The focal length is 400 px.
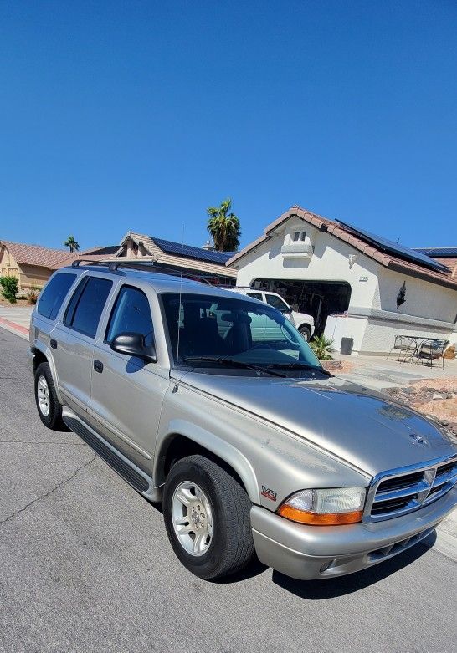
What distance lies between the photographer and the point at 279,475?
1918mm

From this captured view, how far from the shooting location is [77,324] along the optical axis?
3.97 m

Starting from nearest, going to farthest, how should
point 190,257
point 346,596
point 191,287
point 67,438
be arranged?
point 346,596, point 191,287, point 67,438, point 190,257

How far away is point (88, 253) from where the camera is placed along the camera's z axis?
148 feet

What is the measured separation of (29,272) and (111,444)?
139ft

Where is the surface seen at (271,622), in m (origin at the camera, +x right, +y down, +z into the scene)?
(0.23, 1.61, 2.18)

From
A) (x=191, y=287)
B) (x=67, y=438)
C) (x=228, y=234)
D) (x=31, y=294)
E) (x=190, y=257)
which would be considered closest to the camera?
(x=191, y=287)

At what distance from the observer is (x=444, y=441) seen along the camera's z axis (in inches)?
101

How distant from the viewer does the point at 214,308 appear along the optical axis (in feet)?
11.2

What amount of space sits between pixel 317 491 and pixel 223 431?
1.91 feet

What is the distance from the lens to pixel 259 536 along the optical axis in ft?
6.59

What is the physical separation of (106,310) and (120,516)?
168 centimetres

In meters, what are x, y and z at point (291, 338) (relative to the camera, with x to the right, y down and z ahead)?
(0.59, 0.11, 3.70)

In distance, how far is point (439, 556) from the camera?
3107 mm

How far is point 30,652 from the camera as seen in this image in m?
1.83

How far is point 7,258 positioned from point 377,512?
156 feet

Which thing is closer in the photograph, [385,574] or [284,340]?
[385,574]

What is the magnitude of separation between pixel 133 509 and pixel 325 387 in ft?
5.78

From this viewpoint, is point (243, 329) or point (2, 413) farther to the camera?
point (2, 413)

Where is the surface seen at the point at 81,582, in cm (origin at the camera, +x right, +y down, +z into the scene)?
(-84, 147, 229)

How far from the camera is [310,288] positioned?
69.2 feet

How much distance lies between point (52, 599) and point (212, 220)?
37260mm
